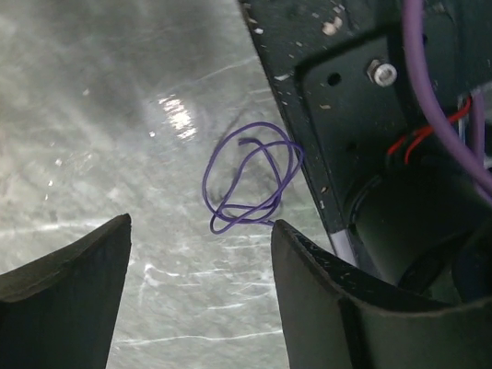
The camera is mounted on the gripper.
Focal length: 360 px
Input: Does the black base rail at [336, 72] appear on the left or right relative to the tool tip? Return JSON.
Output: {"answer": "right"}
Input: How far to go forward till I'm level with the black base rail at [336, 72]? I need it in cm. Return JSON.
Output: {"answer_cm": 6.7}
